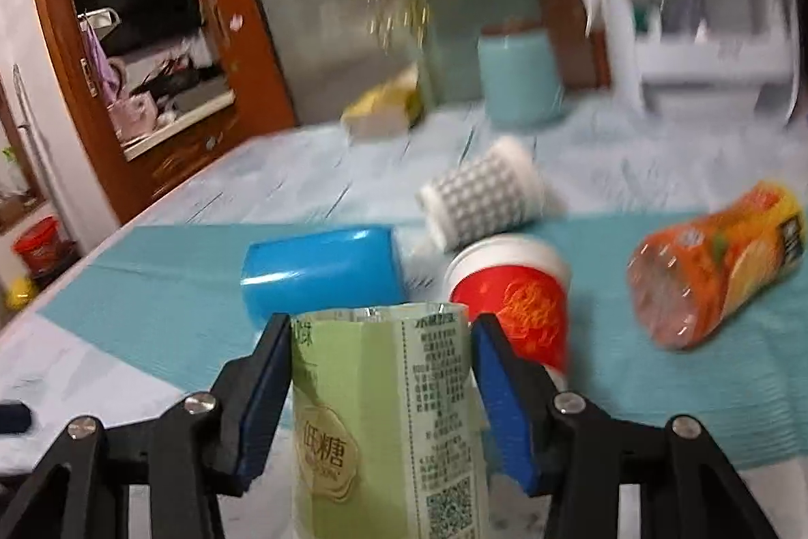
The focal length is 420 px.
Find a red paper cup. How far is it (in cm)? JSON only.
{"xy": [512, 277], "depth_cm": 18.7}
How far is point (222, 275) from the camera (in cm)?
38.4
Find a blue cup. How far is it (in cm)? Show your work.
Pixel: (349, 268)
Endpoints: (242, 288), (398, 261)
Size in pixels = √((398 − 242)² + (288 − 261)²) = 158 px
True size ≈ 10.3 cm
Depth = focal length × true size / size in pixels = 420 × 10.3 / 158 = 27.4 cm
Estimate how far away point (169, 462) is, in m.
0.057
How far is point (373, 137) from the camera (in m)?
0.634
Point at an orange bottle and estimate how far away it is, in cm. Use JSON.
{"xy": [694, 271], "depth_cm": 15.7}
